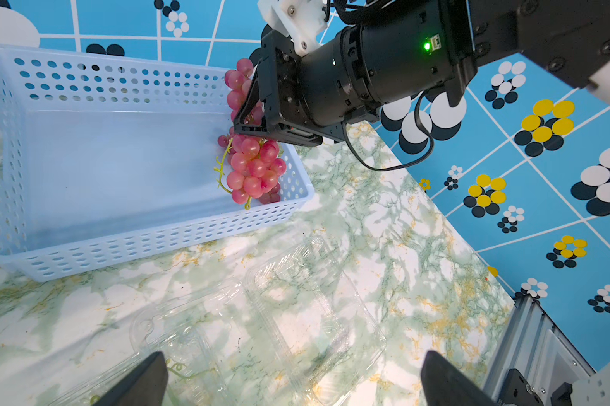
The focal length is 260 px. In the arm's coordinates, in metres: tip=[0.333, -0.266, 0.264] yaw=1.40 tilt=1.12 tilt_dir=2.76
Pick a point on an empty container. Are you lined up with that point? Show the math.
Empty container: pixel (307, 321)
Spot straight below the gripper: (199, 396)
Error right in the image ≈ 0.131 m
Error up in the image ≈ 0.086 m
Image right, in the arm's axes = (cos(yaw), sin(yaw)) = (cos(1.40), sin(1.40)) = (0.170, 0.985)
Image up, in the arm's axes = (-sin(yaw), cos(yaw)) = (-0.985, 0.170)
Move = error right × image right + error up × image up = 0.131 × (0.170, 0.985) + 0.086 × (-0.985, 0.170) = (-0.062, 0.144) m
Goal = tip + move = (0.333, -0.266) + (-0.062, 0.144) = (0.271, -0.122) m
Length of the move = √((-0.062)² + 0.144²) = 0.157 m
Lined up (within 0.02 m)? 0.157 ≥ 0.02, so no
